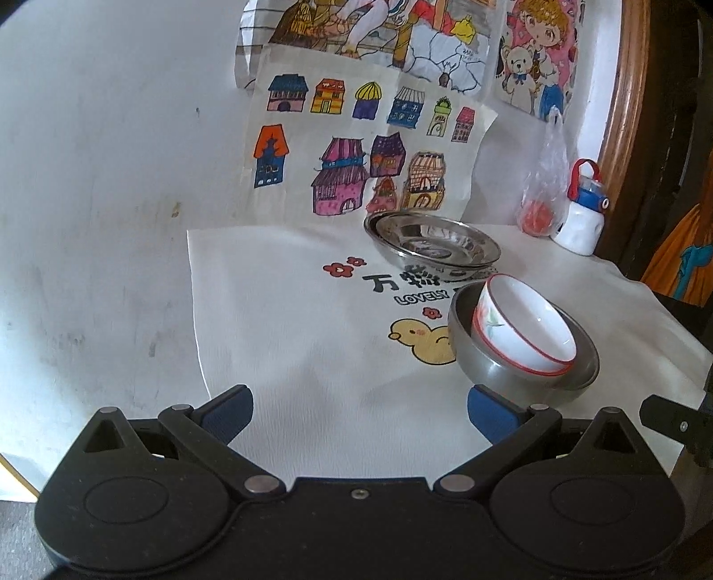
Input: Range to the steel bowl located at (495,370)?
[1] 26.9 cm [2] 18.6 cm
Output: [2] 18.6 cm
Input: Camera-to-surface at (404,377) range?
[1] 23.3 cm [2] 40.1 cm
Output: [1] 23.3 cm
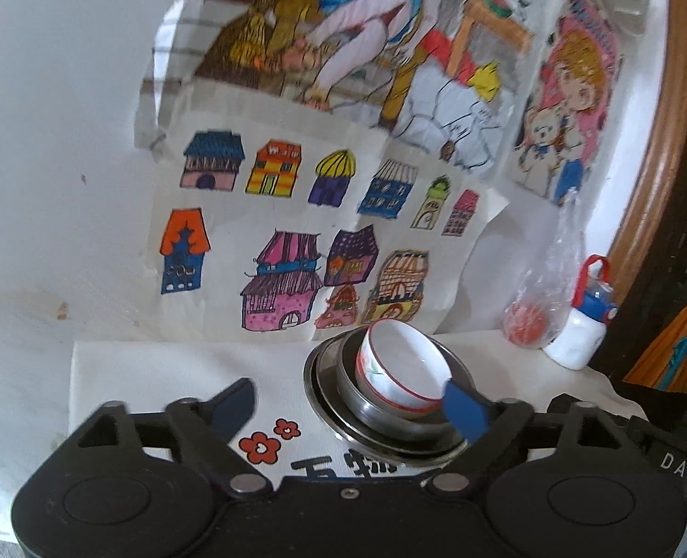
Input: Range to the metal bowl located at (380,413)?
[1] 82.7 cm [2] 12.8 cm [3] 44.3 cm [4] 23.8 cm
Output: [4] 23.8 cm
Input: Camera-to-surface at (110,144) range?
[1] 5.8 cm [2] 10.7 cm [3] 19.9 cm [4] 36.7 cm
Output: [3] 19.9 cm
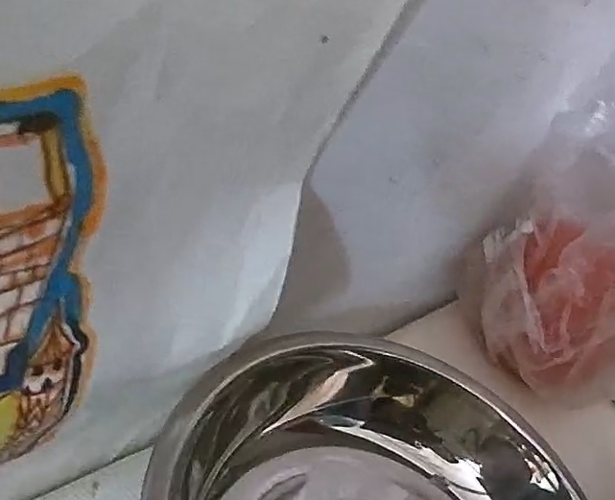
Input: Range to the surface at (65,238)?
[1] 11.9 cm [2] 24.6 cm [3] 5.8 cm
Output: [1] 11.9 cm
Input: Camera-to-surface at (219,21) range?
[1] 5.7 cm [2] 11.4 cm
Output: [2] 11.4 cm
